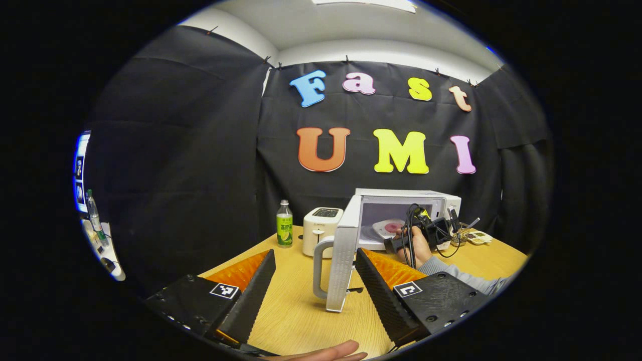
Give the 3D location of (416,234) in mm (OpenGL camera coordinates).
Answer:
(246, -146, -332)

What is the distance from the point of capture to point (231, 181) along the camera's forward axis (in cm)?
78.9

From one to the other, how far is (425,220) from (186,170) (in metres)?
0.942

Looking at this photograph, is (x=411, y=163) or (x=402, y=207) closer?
(x=402, y=207)

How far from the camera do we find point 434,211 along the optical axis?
431 millimetres

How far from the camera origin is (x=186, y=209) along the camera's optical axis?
55.8 centimetres

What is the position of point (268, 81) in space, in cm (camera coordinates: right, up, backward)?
(-37.9, 87.1, -93.0)

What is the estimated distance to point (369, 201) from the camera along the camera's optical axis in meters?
0.480

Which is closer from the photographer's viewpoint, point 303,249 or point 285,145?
point 303,249

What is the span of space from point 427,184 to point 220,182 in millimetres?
1137

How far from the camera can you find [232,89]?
0.687 meters

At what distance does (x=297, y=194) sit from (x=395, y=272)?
837 mm

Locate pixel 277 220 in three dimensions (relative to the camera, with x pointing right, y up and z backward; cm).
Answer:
(-15.4, -15.6, -56.6)

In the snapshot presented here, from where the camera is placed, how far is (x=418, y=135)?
79.4cm

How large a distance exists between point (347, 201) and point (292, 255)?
0.479m

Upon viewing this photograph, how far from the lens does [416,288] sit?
0.200ft

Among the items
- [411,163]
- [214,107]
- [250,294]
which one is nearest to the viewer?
[250,294]

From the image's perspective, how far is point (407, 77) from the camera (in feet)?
2.576

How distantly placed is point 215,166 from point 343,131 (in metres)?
0.737

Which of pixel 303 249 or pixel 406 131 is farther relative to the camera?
pixel 406 131

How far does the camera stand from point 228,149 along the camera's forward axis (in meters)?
0.756

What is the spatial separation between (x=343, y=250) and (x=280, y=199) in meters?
0.794

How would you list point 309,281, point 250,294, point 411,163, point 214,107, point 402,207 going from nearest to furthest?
point 250,294 → point 309,281 → point 402,207 → point 214,107 → point 411,163
